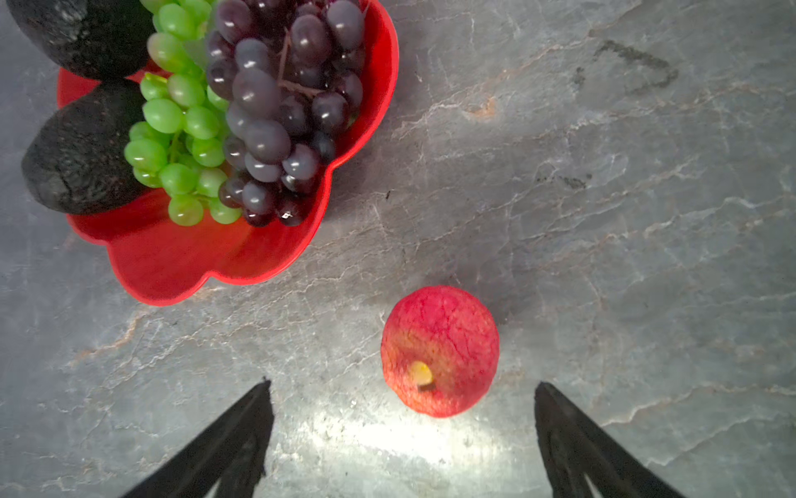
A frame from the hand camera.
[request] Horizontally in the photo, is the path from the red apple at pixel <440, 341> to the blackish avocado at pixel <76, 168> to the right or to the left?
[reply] left
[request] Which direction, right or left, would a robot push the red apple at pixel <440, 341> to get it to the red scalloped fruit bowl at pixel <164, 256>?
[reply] left
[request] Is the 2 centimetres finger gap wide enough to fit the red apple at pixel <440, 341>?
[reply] no
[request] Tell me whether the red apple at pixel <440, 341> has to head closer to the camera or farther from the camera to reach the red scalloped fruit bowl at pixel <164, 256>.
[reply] farther
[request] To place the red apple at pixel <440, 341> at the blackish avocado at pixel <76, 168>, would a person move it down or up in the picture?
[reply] up
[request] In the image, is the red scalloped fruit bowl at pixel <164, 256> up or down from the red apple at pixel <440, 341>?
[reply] up
